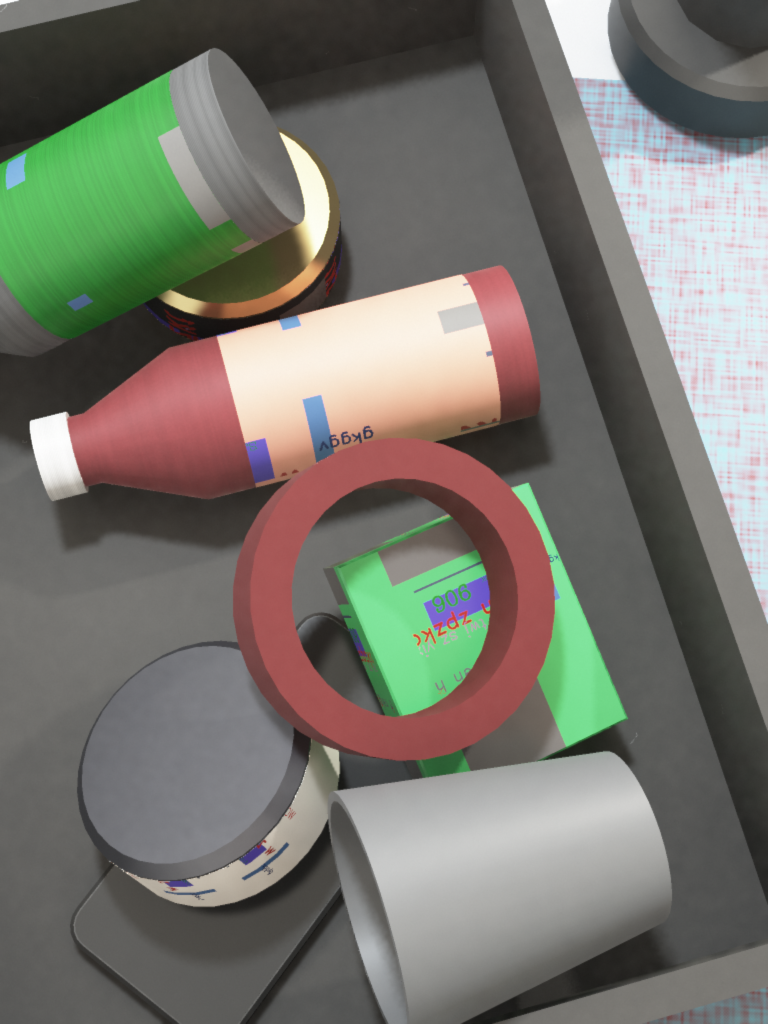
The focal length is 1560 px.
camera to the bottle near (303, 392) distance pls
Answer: roughly 544 millimetres
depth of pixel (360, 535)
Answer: roughly 587 millimetres
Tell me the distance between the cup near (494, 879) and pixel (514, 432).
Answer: roughly 206 millimetres
